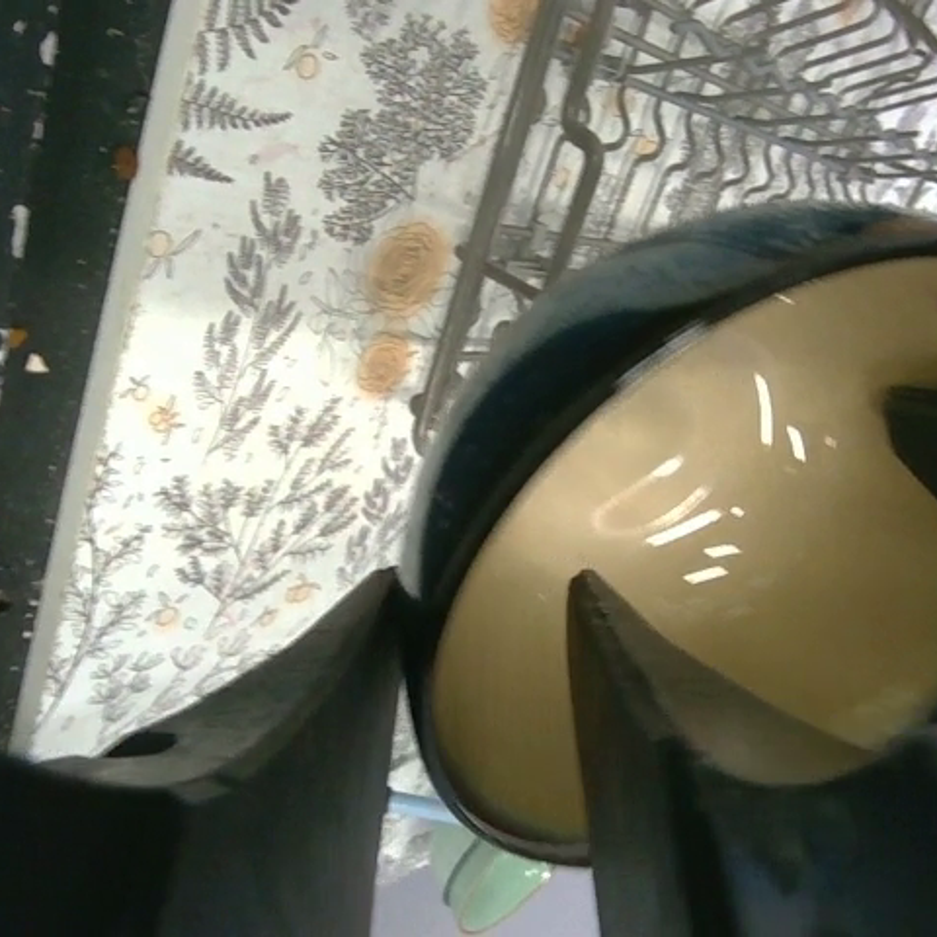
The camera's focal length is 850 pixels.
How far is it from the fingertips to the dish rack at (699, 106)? 34 centimeters
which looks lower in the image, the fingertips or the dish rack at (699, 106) the fingertips
